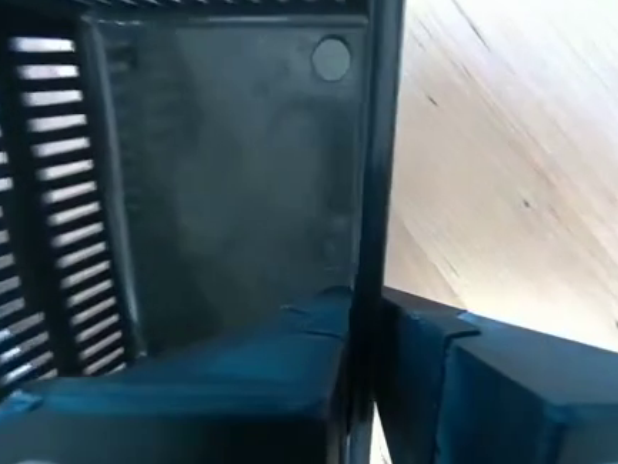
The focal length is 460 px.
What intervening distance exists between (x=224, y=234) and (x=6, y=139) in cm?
7.9

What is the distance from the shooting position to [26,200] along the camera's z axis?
15.7 cm

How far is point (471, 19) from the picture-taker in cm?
13.9

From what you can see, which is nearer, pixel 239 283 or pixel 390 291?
pixel 390 291

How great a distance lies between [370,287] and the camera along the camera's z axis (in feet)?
0.267

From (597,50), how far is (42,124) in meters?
0.177

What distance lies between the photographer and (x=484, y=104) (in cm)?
14.2

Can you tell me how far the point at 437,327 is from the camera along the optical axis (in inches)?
2.52

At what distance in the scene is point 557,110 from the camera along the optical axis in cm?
13.4

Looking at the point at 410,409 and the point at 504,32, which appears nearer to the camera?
the point at 410,409

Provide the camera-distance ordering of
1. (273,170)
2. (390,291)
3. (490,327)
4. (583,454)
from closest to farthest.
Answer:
(583,454) → (490,327) → (390,291) → (273,170)

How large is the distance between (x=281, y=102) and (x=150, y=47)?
0.054 metres

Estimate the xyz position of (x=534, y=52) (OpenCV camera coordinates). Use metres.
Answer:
(0.067, -0.053, 0.133)

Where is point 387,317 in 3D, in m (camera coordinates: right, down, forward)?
(0.014, 0.016, 0.084)

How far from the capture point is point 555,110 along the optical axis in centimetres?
13.4

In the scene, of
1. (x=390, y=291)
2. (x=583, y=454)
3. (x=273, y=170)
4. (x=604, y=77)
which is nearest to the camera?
(x=583, y=454)

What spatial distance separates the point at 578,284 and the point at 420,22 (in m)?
0.096

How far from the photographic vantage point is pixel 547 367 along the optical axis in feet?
0.151

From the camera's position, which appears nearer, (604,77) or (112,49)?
(604,77)

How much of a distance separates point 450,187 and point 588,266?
4.7 cm

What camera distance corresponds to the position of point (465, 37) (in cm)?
14.1

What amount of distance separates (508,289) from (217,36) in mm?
129

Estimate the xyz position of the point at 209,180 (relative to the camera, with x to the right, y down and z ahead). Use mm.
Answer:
(-38, -20, 176)
